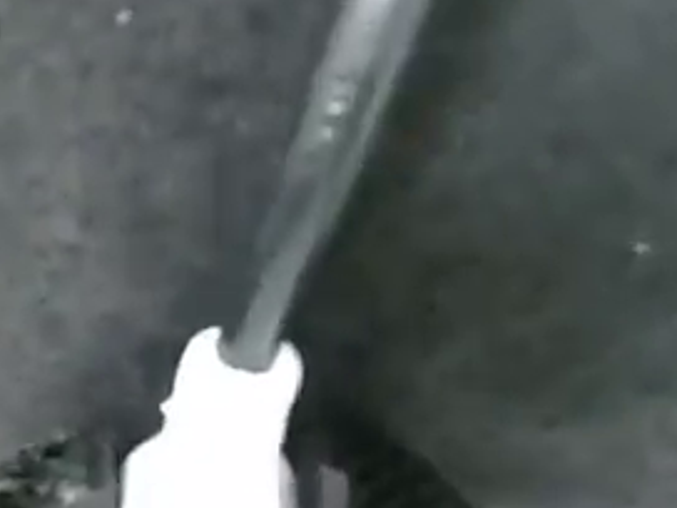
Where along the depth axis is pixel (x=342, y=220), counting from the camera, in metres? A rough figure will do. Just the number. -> 0.10
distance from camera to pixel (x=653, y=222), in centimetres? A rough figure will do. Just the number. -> 10
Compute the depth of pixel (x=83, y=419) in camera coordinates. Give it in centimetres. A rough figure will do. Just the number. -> 12
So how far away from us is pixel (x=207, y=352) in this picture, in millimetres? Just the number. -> 110
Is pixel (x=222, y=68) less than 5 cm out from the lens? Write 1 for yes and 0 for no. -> 0
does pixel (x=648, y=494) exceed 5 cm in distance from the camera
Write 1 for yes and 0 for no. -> 1
